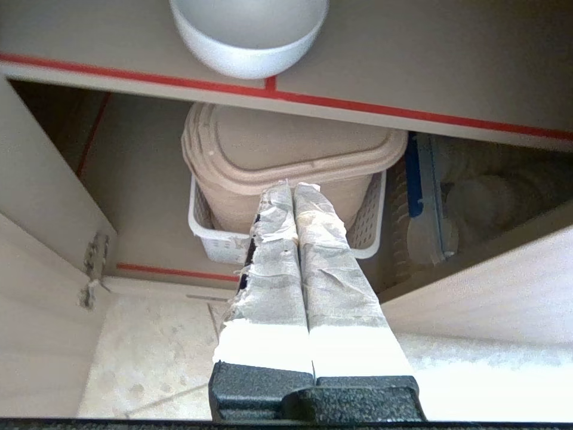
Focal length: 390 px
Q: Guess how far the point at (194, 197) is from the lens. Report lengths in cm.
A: Close to 51.7 cm.
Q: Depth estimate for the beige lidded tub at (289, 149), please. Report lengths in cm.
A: The beige lidded tub at (289, 149) sits about 42.0 cm away.
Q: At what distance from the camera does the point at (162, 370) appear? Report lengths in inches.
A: Maybe 27.0 in.
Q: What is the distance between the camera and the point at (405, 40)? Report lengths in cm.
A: 37.2 cm from the camera.
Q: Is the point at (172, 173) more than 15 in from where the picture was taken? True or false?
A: True
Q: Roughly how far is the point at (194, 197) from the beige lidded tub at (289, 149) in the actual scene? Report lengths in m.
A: Close to 0.167 m.
